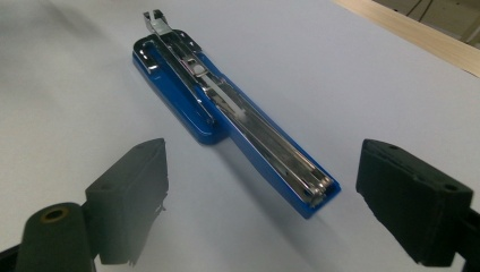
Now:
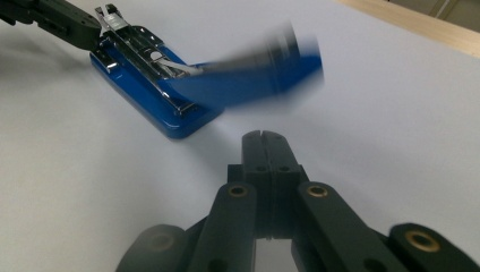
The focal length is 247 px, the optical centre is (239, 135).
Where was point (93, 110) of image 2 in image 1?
[132, 107]
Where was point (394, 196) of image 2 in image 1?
hidden
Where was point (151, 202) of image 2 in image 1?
[179, 200]
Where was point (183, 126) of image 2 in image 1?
[214, 134]
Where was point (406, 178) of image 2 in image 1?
hidden
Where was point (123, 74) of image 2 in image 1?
[162, 75]
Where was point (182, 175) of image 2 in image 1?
[209, 179]
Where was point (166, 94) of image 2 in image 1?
[201, 101]
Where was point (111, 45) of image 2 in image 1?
[152, 46]
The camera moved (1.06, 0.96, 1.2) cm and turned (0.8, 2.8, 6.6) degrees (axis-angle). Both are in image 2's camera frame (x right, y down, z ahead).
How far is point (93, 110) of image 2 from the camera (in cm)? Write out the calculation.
Match in image 1: (132, 107)
Lens distortion: small
With the camera's turn undone = (132, 107) rotated by (-0.8, -2.8, -6.6) degrees = (115, 123)
Shift in x = 115 − 93 = 22 px
Pixels from centre = 115 − 239 = -124 px
Depth = (focal length × move right − pixels from centre × move ahead) ÷ shift = (247 × 1.06 − (-124) × 1.2) ÷ 22 = (261.82 − (-148.8)) ÷ 22 = 410.62 ÷ 22 = 18.7 cm
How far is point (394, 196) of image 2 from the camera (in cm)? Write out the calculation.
Match in image 1: hidden, so can't triangulate
Depth by eye ≈ 14.6 cm
